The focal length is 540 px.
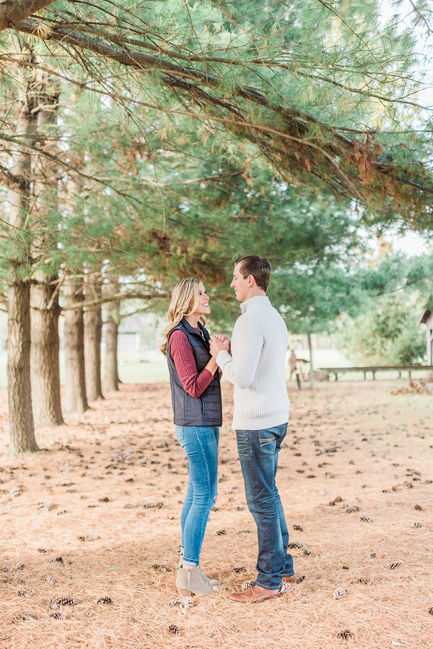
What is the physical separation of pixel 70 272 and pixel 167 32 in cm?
519

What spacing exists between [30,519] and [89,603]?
1.87 metres

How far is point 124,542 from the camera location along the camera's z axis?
4.07m

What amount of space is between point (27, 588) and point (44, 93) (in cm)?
646

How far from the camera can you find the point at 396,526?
4227 millimetres

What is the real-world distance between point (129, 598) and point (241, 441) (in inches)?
44.9

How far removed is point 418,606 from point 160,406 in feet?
38.2

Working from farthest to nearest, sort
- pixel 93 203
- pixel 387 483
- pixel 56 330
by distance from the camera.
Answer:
1. pixel 56 330
2. pixel 93 203
3. pixel 387 483

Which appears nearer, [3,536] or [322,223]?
[3,536]

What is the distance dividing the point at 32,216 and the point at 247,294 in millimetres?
4258

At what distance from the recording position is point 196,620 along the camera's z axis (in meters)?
2.81

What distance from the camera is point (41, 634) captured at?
2.70 metres

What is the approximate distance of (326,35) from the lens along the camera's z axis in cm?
358

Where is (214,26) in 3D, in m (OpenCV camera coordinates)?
(-0.02, -2.30, 4.20)

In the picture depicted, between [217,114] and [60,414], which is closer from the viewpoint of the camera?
[217,114]

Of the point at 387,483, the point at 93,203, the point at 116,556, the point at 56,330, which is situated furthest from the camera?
the point at 56,330

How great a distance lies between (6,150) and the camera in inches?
177

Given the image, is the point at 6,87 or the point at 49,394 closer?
the point at 6,87

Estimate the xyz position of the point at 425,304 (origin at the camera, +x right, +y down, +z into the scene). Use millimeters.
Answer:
(7831, -761, 20359)

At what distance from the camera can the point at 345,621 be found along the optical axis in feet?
8.91

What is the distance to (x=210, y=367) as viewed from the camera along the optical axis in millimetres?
2988

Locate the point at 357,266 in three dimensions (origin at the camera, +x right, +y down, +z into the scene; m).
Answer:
(3.39, -1.38, 13.02)

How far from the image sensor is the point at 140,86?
416 cm
